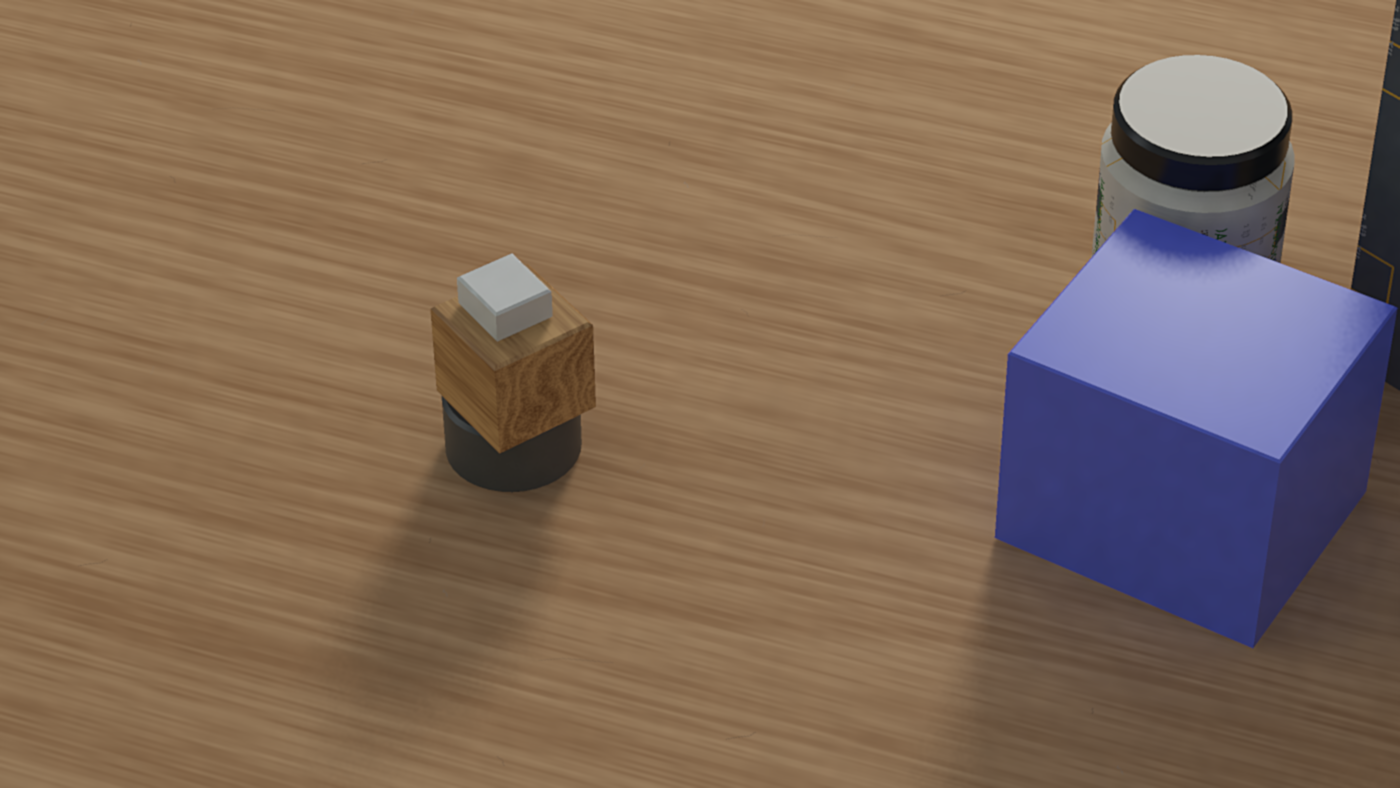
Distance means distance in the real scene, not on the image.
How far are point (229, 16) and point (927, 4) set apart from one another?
27.6cm

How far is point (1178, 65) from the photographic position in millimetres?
1164

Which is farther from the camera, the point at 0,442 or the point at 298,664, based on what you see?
the point at 0,442

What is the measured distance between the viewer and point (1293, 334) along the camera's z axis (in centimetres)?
109.3

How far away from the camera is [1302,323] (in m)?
1.097

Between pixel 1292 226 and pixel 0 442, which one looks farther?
pixel 1292 226

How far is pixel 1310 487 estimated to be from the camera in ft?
3.582

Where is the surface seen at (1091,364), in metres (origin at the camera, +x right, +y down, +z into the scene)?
(0.123, -0.009, 1.083)

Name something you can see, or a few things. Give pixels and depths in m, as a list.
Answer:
- block (504, 297): 1.116 m

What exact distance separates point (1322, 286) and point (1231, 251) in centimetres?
3.3

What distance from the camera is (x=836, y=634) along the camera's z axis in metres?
1.111

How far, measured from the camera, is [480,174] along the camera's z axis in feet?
4.229

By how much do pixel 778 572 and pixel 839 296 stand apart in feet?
0.464

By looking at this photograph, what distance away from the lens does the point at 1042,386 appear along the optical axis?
1.088 m

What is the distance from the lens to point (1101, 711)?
1.085 meters

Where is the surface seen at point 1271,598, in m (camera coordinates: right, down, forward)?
(0.182, 0.065, 1.101)

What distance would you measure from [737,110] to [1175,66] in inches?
8.34

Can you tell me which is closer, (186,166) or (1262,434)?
(1262,434)
